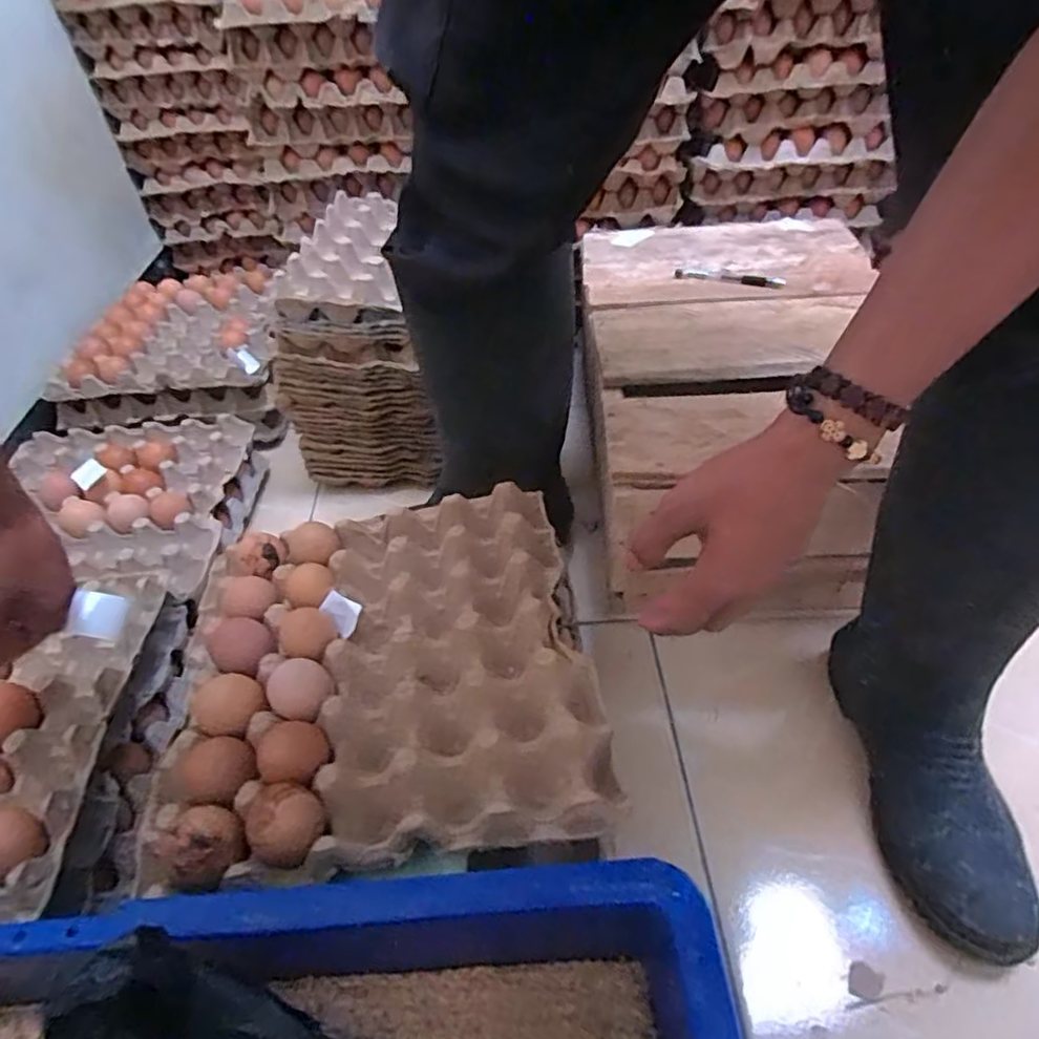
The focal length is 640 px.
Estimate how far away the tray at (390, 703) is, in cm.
46.8
